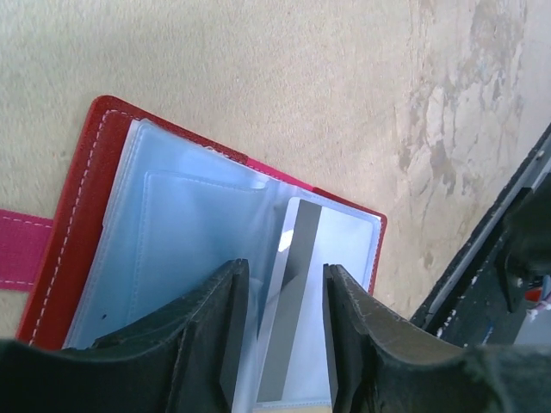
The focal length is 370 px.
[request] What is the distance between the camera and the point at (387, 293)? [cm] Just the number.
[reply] 23.1
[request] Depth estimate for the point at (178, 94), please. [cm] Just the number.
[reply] 13.7
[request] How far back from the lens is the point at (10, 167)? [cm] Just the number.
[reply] 10.7
